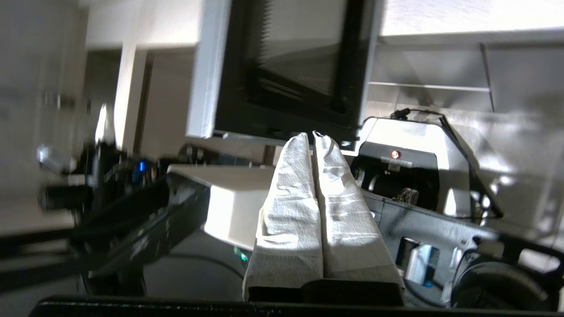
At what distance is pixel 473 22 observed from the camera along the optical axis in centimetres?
35.7

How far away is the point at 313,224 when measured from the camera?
0.264 ft

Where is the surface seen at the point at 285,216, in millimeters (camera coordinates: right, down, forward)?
(0, 17, 83)

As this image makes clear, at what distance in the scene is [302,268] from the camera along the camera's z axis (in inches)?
2.79

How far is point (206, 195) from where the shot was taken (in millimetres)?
335

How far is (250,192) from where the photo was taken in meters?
0.338

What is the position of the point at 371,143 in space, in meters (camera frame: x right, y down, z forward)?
(0.316, -0.053, 1.021)

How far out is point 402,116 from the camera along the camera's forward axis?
1043 millimetres

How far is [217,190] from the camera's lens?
0.333m

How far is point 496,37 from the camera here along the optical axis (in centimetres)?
34.5
